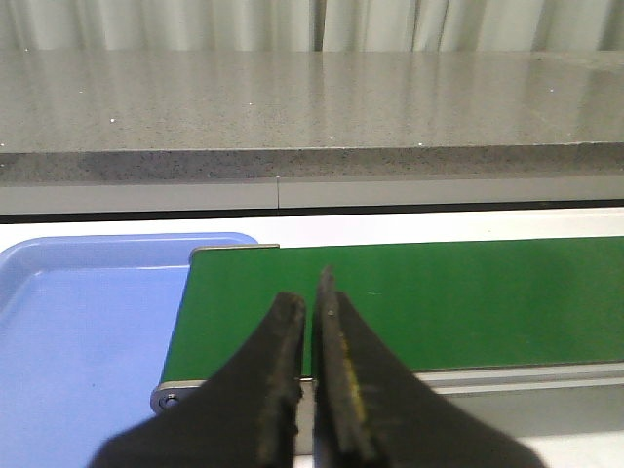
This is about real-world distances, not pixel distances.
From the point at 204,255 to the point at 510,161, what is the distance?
39.6 cm

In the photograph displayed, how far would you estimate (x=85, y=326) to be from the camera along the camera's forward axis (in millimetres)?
434

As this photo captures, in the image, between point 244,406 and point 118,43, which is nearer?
point 244,406

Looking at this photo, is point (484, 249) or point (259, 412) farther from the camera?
point (484, 249)

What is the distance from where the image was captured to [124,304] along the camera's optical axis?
0.46 metres

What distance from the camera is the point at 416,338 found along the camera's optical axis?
0.33 metres

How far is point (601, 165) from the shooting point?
60.8 centimetres

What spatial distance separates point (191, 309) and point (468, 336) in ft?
0.66

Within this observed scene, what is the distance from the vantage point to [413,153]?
584 mm

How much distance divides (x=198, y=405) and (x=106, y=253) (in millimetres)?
481

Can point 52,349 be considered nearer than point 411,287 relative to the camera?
No

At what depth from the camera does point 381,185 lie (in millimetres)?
607

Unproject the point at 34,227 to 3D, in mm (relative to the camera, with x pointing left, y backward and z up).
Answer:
(340, -590, -19)

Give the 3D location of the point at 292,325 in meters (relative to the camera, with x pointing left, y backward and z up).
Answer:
(0.004, -0.099, -0.023)

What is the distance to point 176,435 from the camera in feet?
0.20

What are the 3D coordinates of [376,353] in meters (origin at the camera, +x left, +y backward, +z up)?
(-0.011, -0.085, -0.025)

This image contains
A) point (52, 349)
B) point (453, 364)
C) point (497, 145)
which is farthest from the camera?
point (497, 145)

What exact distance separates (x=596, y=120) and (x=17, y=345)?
2.485 ft

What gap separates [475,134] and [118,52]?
82.0cm

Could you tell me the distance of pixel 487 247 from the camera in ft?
1.42

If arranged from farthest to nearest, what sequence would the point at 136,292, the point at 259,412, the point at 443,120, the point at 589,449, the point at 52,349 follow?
1. the point at 443,120
2. the point at 136,292
3. the point at 52,349
4. the point at 589,449
5. the point at 259,412

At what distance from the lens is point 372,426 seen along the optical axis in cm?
6.4

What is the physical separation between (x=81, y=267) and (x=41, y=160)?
0.15 metres
